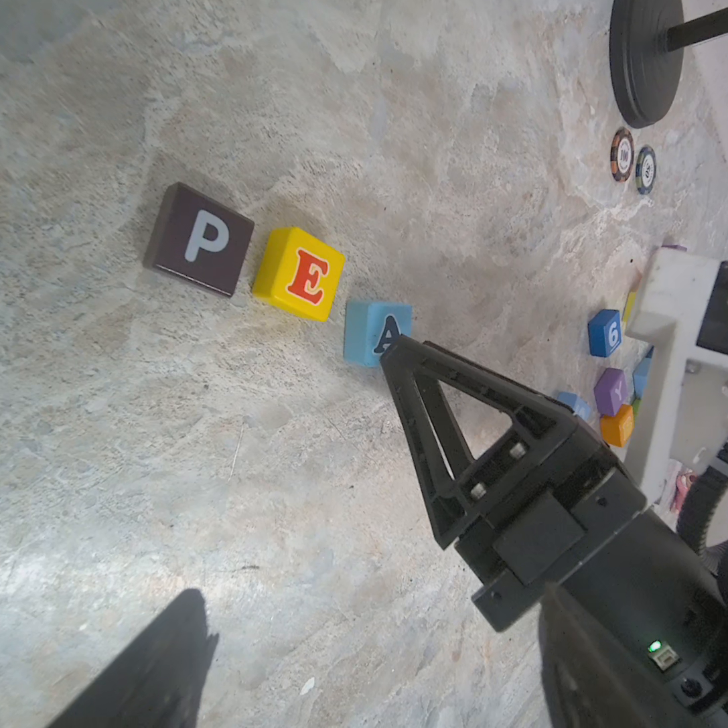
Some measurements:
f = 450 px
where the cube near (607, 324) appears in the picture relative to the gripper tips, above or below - Above.
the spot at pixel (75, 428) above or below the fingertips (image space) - Above.
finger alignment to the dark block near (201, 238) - Left by 6 cm, up by 5 cm.
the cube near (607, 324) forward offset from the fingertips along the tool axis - 28 cm.
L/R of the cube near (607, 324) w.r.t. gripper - Right.
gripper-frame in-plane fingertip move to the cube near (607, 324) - Right by 19 cm, down by 7 cm.
